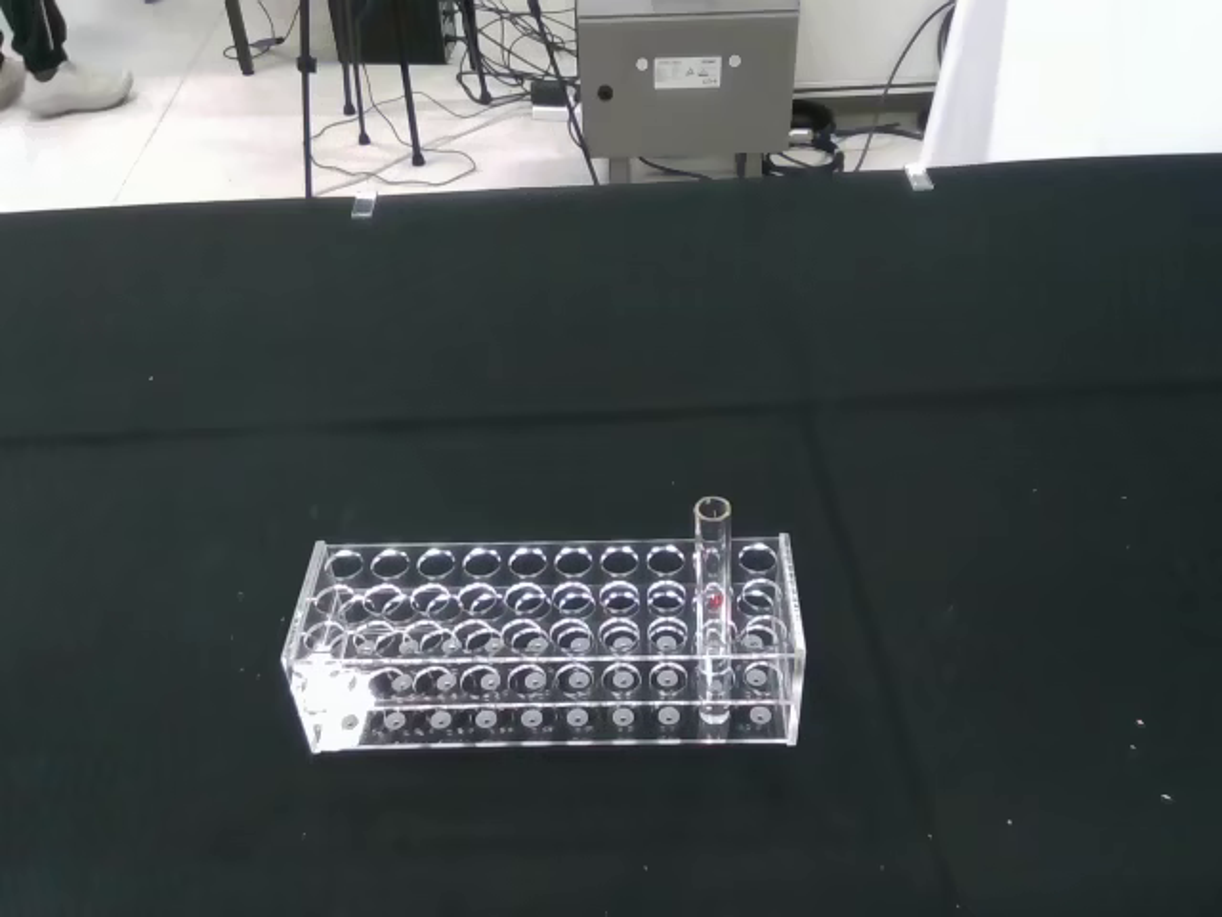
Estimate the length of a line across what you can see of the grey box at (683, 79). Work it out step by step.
Real size ≈ 36.0 cm
Opposite edges: (581, 79), (793, 79)
Size in the image = 793 − 581 = 212 px
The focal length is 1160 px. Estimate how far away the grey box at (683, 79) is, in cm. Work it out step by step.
Distance = focal length × real size / size in the image = 1160 × 36.0 / 212 = 197.0 cm
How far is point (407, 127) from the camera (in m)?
2.63
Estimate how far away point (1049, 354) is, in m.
0.85
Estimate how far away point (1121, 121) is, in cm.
147.0
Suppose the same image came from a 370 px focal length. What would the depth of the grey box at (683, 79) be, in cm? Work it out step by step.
Distance = focal length × real size / size in the image = 370 × 36.0 / 212 = 62.8 cm
